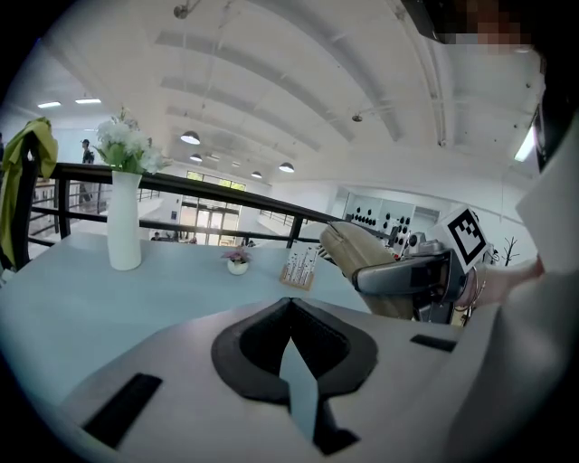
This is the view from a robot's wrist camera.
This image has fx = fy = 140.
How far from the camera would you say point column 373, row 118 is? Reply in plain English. It's roughly 2.48 m from the lens.
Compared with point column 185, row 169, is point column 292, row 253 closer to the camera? yes
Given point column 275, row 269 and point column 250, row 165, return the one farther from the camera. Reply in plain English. Point column 250, row 165 is further.
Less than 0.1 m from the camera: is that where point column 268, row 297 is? no
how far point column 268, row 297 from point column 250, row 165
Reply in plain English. That's roughly 6.94 m.
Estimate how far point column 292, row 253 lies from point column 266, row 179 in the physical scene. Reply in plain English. Around 7.05 m, point to point.
